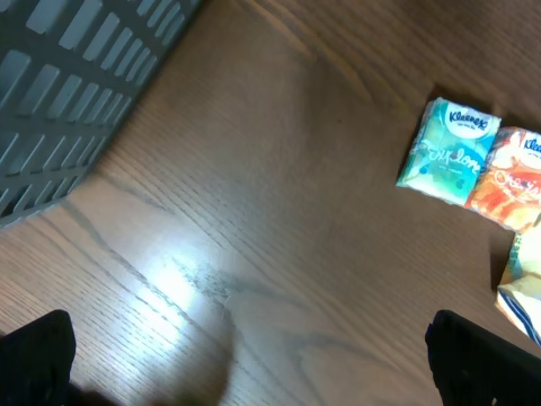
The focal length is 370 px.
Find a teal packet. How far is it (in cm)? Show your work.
Pixel: (459, 130)
Edge pixels: (433, 196), (465, 106)
Size in the image = √((465 - 433)² + (196 - 106)²) = 96 px
True size ≈ 7.3 cm
Distance from the camera = focal length · true size / size in the image = 370 · 7.3 / 96 = 28.1 cm
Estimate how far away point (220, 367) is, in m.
0.346
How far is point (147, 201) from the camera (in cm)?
33.5
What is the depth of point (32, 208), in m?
0.255
